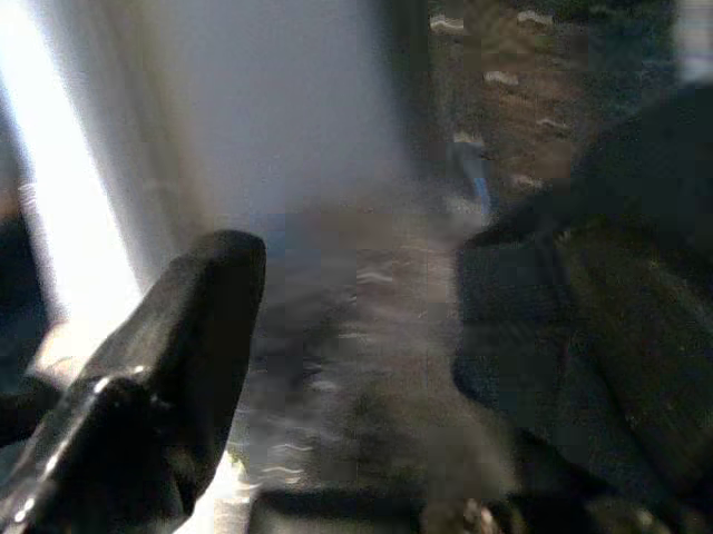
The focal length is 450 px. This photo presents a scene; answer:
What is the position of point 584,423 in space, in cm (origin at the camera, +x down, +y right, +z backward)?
(2.9, 4.1, -8.1)

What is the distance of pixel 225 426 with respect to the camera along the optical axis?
70 millimetres

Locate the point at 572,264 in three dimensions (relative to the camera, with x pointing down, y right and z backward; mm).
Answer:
(1, 42, -88)

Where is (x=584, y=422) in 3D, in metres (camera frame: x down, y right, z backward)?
(0.029, 0.041, -0.081)

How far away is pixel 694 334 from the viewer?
6.3 cm

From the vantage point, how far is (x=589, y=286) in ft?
0.274

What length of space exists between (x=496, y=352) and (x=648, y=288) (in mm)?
40

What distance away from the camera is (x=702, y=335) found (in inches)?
2.45

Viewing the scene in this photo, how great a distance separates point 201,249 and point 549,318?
70 mm

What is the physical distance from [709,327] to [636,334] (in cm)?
1.1

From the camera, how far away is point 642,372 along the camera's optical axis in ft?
0.233

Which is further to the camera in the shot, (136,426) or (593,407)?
(593,407)

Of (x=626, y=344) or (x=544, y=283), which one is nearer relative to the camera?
(x=626, y=344)

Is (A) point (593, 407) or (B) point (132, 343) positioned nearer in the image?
(B) point (132, 343)

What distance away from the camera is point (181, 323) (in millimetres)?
61

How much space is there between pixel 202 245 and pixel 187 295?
1.7cm

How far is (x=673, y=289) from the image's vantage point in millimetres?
67

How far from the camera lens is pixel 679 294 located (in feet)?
0.216

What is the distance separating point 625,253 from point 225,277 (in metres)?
0.068

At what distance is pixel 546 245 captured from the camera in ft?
0.311
